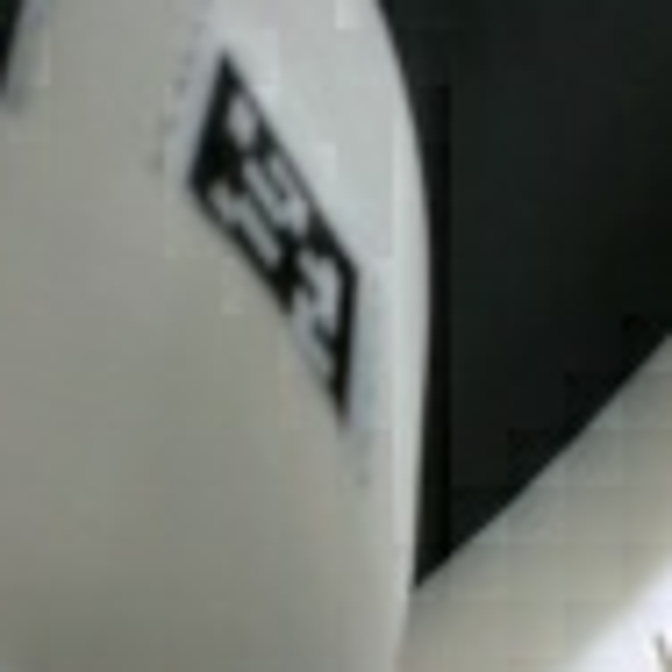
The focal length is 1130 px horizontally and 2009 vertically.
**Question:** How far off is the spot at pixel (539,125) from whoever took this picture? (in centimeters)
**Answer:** 16.2 centimeters from the camera.

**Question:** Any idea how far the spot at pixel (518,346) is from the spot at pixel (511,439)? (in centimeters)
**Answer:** Estimated: 0.9 centimeters.

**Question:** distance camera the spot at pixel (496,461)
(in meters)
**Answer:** Looks like 0.173 meters.

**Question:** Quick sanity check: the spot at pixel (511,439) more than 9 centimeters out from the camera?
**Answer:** yes

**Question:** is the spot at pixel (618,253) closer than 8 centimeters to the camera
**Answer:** no

